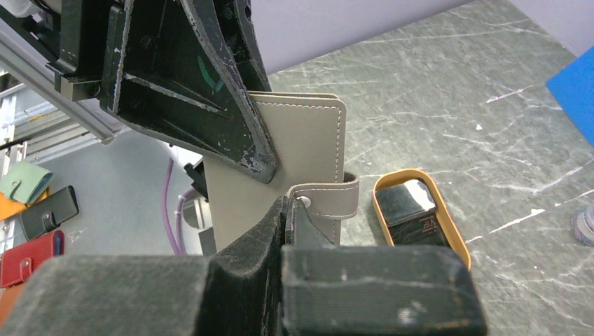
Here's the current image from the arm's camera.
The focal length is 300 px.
<question>Camera-to-point at (157, 55) range?
A: 5.9 cm B: 13.9 cm C: 9.1 cm</question>
<answer>B</answer>
<question>what is the distance from camera to the point at (197, 109) minus the distance to the point at (125, 42)
A: 2.1 cm B: 3.6 cm</question>
<answer>A</answer>
<question>depth of the point at (485, 129)
A: 31.6 cm B: 17.4 cm C: 57.5 cm</question>
<answer>C</answer>
<question>What distance is the point at (307, 192) from the camera at?
A: 68.9 cm B: 32.0 cm C: 14.9 cm D: 148.2 cm</question>
<answer>C</answer>
<question>Can you tell how far the point at (214, 28) is from the camera?
A: 7.2 cm B: 12.7 cm</question>
<answer>B</answer>
<question>Could you check if the point at (515, 285) is closer to the camera than 30 cm?
A: No B: Yes</question>
<answer>A</answer>
<question>distance the point at (157, 55) and the point at (515, 285)
A: 11.9 cm B: 25.4 cm C: 54.5 cm</question>
<answer>C</answer>
